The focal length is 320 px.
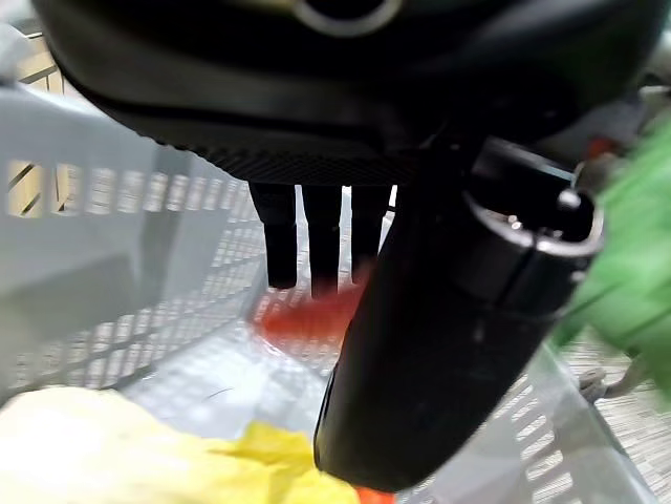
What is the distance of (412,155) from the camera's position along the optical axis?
0.206ft

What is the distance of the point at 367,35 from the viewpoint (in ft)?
0.132

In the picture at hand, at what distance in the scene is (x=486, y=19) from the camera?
0.040m

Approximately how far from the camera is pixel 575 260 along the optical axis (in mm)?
48

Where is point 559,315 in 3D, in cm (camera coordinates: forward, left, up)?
(5.6, -3.6, -0.9)

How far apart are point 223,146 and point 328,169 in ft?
0.073

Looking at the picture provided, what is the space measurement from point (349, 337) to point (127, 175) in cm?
16.5

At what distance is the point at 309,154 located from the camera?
64 millimetres

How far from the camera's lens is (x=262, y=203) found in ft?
0.419

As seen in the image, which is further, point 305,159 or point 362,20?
point 305,159

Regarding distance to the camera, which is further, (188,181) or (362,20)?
(188,181)

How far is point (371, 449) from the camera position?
0.084 metres

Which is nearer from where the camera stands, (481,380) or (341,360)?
(481,380)

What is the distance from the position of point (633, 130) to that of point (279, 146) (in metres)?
0.080

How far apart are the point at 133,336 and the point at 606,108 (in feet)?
0.940

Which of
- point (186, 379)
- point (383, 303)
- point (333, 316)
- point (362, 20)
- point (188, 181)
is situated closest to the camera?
point (362, 20)

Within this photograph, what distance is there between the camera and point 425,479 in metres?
0.088

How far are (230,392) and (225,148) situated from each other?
0.991ft

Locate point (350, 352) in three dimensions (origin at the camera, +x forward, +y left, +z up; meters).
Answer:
(0.073, 0.000, -0.020)

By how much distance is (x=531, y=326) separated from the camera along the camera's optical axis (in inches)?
2.09

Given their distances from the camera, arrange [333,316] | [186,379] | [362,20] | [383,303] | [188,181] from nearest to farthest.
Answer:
1. [362,20]
2. [383,303]
3. [333,316]
4. [188,181]
5. [186,379]

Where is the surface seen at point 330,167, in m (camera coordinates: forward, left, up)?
(0.071, 0.005, 0.022)

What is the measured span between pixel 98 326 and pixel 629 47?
0.876ft
